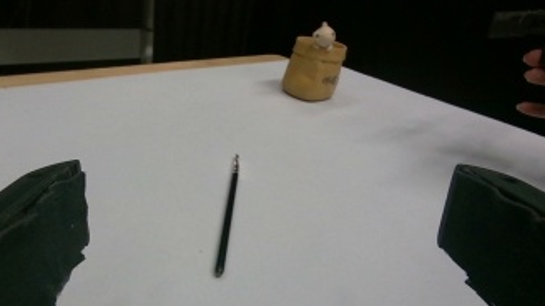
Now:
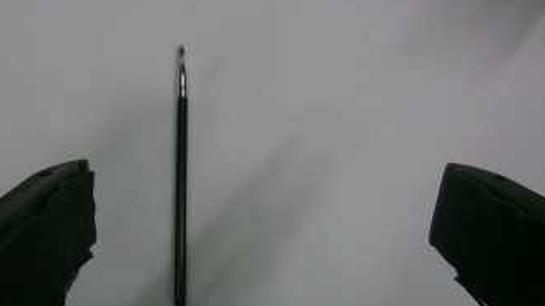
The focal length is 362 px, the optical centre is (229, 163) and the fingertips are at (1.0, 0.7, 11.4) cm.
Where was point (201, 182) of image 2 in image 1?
[246, 210]
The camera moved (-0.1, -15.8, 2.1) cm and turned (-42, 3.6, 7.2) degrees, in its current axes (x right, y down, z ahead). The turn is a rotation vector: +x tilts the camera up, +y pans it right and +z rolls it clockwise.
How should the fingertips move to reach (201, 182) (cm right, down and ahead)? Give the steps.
In image 1: (246, 210)
Lens distortion: small
Without the rotation = (246, 210) rotated by (42, -3.6, -7.2) degrees = (210, -87)
Shift in y = -87 - 182 = -269 px
Pixels from centre = -87 - 163 = -250 px
Depth = (focal length × move down - pixels from centre × move ahead) / shift = (362 × (-15.8) - (-250) × 2.1) / (-269) = (-5719.6 - (-525)) / (-269) = -5194.6 / (-269) = 19.3 cm
Right of the camera = (x - centre x) × depth / focal length = (201 - 229) × 19.3 / 362 = -1.5 cm
Down from the camera = (y - centre y) × depth / focal length = (182 - 163) × 19.3 / 362 = 1.0 cm
From the fingertips = (right, down, depth) - fingertips = (-1.5, 1.0, 19.3) - (1.0, 0.7, 11.4) = (-2.5, 0.3, 7.9) cm
Between the fingers? no
